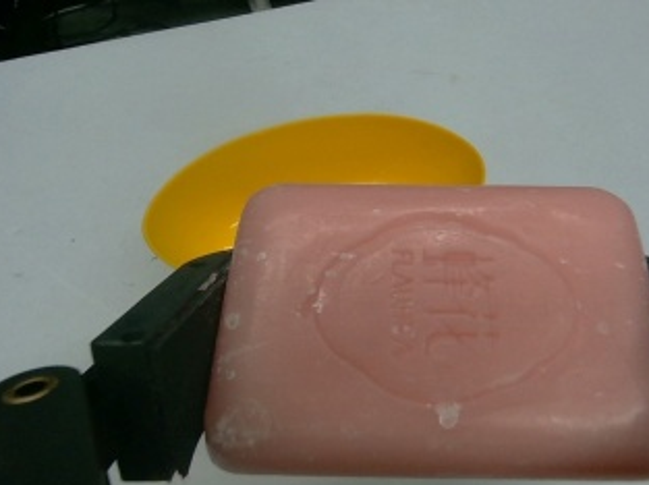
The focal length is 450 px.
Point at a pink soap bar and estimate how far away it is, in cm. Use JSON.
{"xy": [440, 345], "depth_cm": 7.1}
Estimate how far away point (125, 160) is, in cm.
24.8
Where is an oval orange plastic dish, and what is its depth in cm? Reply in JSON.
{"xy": [349, 148], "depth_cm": 19.5}
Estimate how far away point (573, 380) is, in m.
0.069
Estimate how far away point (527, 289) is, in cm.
7.4
